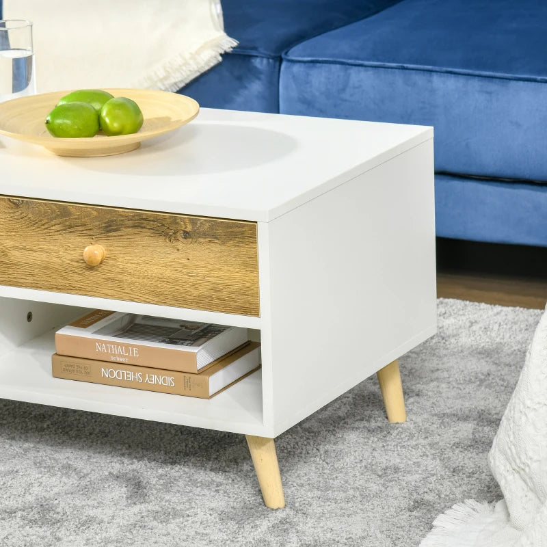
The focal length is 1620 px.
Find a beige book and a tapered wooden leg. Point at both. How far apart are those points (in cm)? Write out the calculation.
Beige book: pixel (162, 377), depth ≈ 219.7 cm
Tapered wooden leg: pixel (267, 470), depth ≈ 213.8 cm
Gap in the image plane ≈ 18.6 cm
Depth gap = 219.7 - 213.8 = 5.9 cm
Total distance = √(gap in the image plane² + depth gap²) = √(18.6² + 5.9²) = 19.5 cm
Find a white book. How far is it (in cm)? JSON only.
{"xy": [148, 341], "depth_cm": 222.8}
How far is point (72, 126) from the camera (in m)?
2.238
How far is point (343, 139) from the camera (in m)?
2.297
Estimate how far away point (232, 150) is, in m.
2.269
